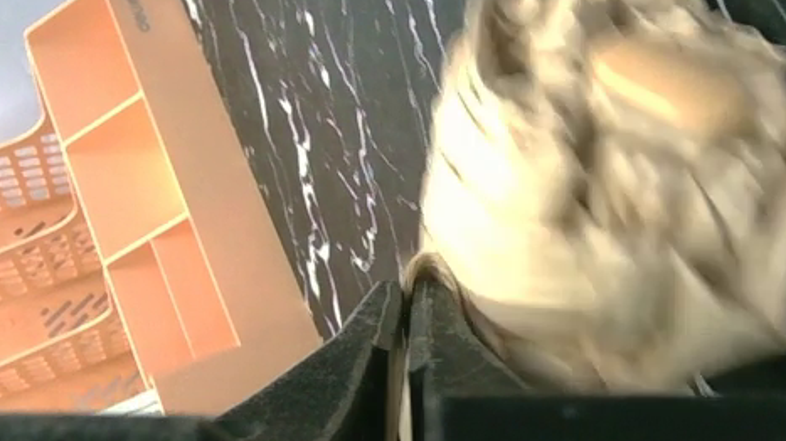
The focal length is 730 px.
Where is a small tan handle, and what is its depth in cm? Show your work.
Pixel: (669, 83)
Edges: (591, 43), (753, 124)
Apparent size = √((753 − 591)² + (124 − 43)²) = 181 px
Actual size ≈ 2.8 cm
Distance = focal length × actual size ÷ apparent size = 730 × 2.8 ÷ 181 = 11.3 cm
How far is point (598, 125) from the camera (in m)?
0.118
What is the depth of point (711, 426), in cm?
3.3
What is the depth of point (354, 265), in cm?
32.5
